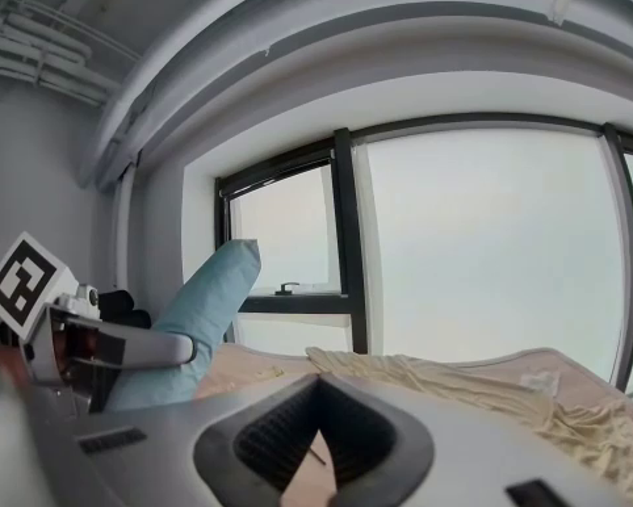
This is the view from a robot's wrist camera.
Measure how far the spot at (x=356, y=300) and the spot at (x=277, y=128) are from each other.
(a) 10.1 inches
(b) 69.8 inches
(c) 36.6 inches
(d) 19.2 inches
(c) 36.6 inches
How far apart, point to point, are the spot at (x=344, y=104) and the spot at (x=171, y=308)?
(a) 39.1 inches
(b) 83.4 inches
(a) 39.1 inches
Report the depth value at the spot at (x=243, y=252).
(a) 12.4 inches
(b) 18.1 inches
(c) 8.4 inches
(c) 8.4 inches
